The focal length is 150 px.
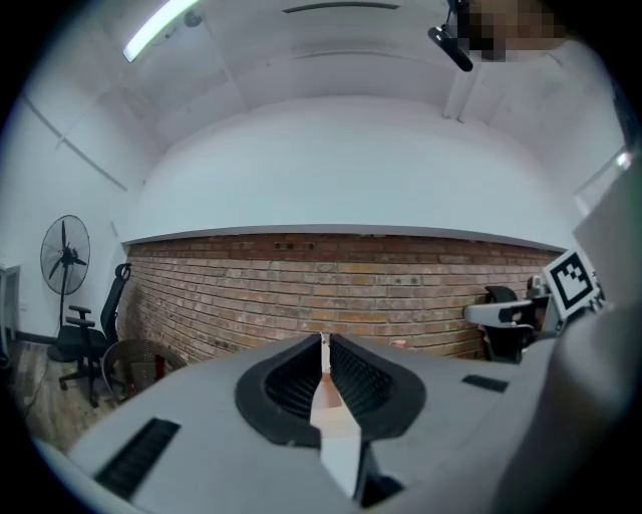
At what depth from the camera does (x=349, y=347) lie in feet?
0.268

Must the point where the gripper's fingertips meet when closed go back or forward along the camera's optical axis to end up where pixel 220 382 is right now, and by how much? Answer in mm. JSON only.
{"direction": "back", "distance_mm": 68}

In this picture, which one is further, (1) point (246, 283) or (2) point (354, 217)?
(1) point (246, 283)

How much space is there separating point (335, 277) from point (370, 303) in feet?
0.686

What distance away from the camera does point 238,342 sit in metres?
0.680

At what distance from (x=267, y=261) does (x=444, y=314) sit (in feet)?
3.169

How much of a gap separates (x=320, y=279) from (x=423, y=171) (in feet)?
2.747

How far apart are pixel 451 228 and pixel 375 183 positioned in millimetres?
436

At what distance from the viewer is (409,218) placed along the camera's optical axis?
62.1 centimetres

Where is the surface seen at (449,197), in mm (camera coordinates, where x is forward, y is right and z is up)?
(624, 674, 316)

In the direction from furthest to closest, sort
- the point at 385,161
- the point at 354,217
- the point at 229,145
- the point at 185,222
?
the point at 229,145 > the point at 185,222 > the point at 385,161 > the point at 354,217

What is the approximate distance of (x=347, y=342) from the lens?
0.088 m

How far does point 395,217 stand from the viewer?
0.632m

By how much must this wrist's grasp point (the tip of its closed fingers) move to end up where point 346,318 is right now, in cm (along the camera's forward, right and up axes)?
(55.4, 10.3, -23.4)

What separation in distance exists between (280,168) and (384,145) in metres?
0.668

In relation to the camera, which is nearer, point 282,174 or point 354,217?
point 354,217

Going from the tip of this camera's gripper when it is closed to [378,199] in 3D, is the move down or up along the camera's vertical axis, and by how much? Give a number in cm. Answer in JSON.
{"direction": "up", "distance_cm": 33.0}

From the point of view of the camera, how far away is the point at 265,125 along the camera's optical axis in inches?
40.71

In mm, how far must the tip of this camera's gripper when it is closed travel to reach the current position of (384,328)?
647

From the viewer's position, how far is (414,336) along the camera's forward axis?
23.17 inches

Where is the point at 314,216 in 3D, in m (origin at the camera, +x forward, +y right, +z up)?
(0.686, -0.038, 0.190)

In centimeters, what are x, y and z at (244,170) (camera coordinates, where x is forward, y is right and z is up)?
(87.1, -53.2, 59.1)

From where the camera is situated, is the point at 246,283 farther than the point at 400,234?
Yes

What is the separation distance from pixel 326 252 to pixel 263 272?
0.361m

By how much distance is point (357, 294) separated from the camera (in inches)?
27.18

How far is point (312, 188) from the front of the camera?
0.737 meters

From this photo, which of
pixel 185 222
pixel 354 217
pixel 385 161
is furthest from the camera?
pixel 185 222
